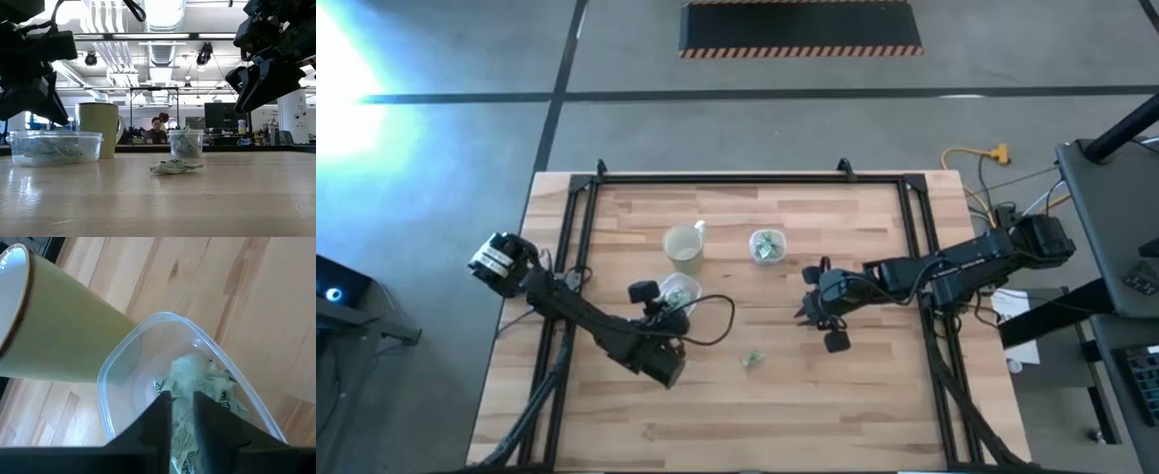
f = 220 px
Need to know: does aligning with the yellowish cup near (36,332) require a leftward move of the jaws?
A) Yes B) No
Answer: A
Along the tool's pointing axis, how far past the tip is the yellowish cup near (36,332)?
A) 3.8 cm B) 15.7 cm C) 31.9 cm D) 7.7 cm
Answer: A
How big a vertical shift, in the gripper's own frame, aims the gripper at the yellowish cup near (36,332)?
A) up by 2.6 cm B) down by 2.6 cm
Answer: A
